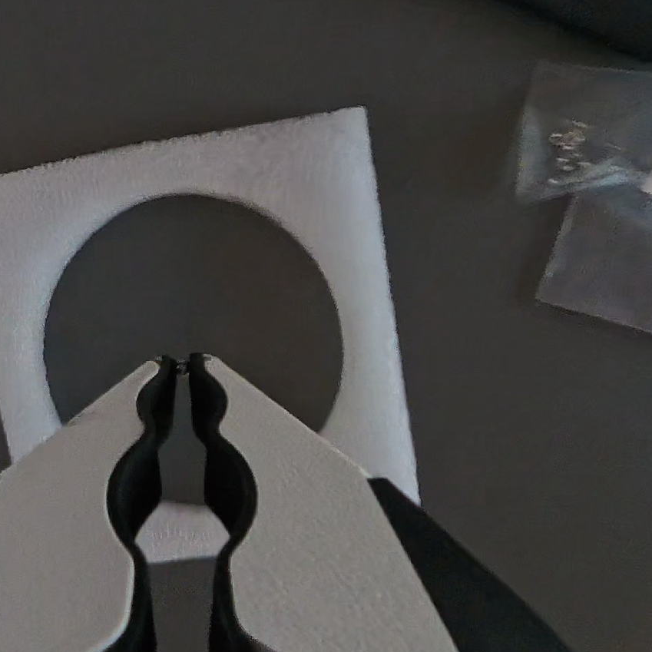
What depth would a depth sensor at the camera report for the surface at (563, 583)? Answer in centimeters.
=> roughly 21.0 centimetres
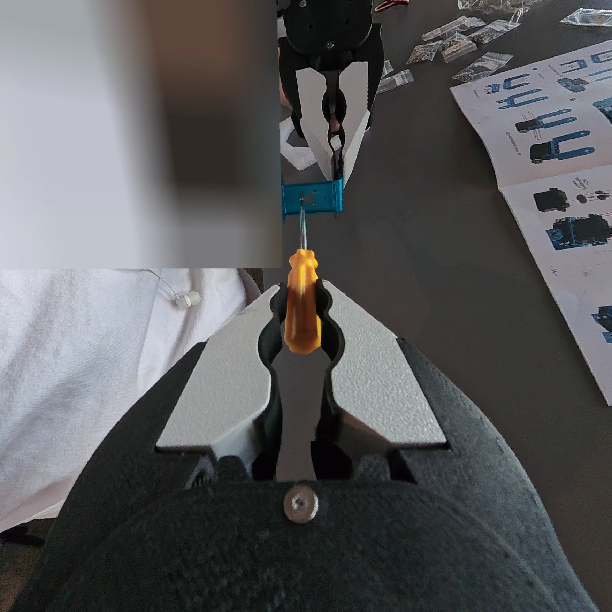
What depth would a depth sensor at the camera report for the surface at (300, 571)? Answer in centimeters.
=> roughly 4.2 centimetres
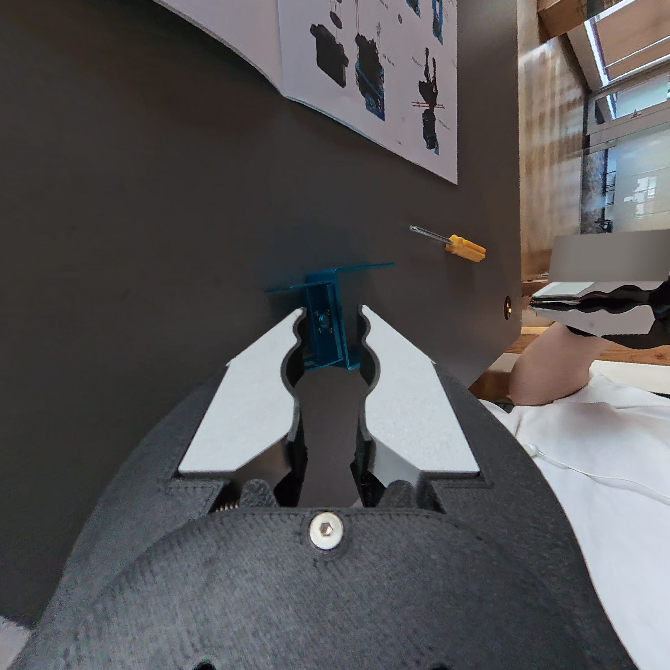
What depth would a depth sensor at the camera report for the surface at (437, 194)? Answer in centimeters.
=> roughly 26.2 centimetres
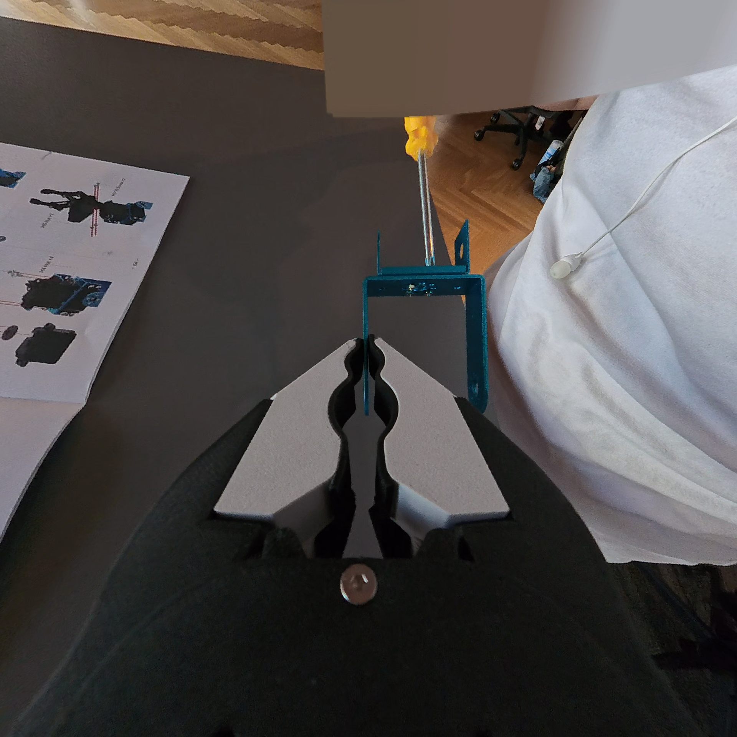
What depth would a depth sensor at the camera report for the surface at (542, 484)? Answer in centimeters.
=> roughly 7.0 centimetres
